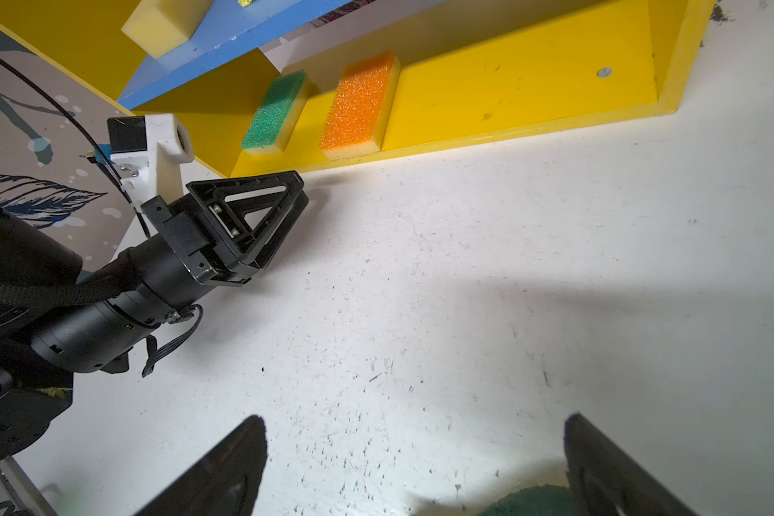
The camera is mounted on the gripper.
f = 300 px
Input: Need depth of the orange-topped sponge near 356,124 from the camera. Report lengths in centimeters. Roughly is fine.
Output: 31 cm
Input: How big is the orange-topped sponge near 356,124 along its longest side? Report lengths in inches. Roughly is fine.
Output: 5 in
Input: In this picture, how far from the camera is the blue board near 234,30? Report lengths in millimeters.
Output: 224 mm
